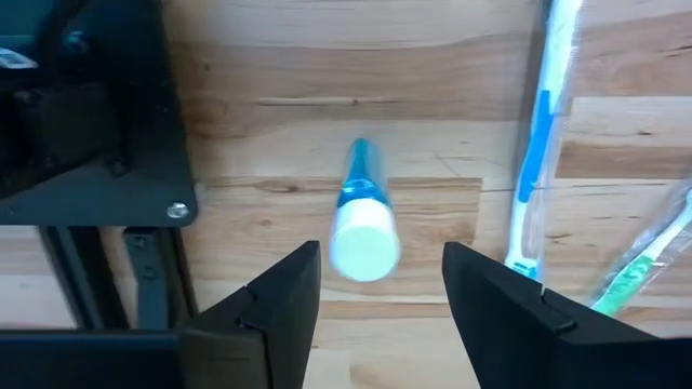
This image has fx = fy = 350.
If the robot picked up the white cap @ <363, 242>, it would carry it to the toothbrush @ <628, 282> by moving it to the right in the frame.
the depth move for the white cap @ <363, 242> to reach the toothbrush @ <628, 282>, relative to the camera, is farther
